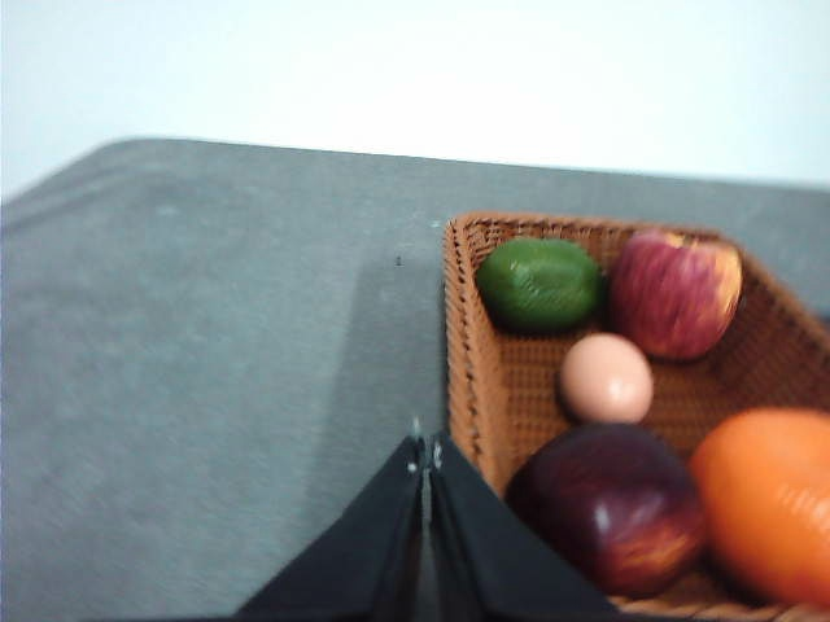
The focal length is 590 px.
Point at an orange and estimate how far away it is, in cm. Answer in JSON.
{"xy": [773, 499], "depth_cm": 20.4}
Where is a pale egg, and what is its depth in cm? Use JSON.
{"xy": [607, 380], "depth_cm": 28.4}
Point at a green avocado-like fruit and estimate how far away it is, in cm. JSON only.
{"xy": [537, 283], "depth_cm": 34.6}
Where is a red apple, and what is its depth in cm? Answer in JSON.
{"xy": [673, 294], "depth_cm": 32.8}
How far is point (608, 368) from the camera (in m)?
0.29
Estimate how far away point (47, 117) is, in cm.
68.6
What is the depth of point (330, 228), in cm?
52.4
